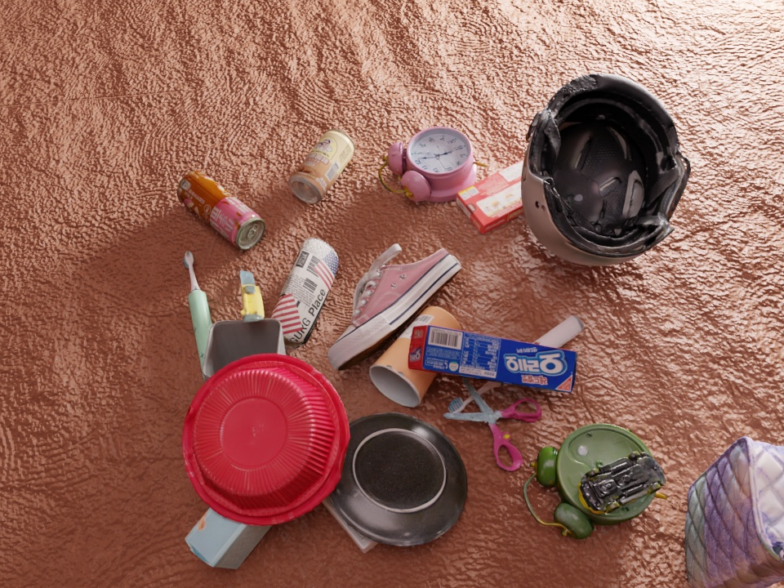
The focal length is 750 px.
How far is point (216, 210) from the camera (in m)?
1.107
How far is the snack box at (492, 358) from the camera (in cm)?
93.2
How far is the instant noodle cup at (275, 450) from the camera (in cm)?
82.2
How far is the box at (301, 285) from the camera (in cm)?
103.8
